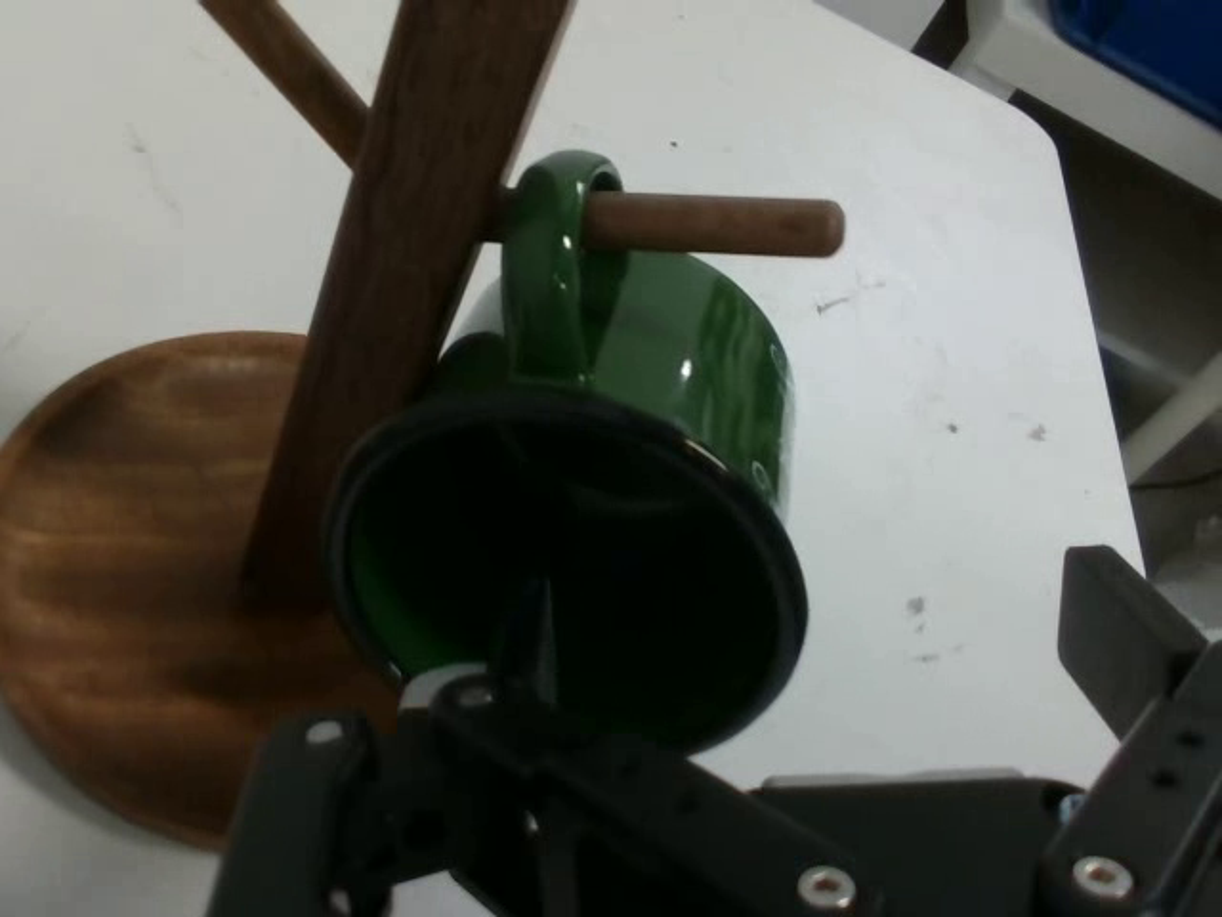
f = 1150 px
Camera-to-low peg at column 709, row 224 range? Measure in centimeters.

Approx. 19.5 cm

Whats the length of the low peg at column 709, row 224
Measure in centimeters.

Approx. 4.4 cm

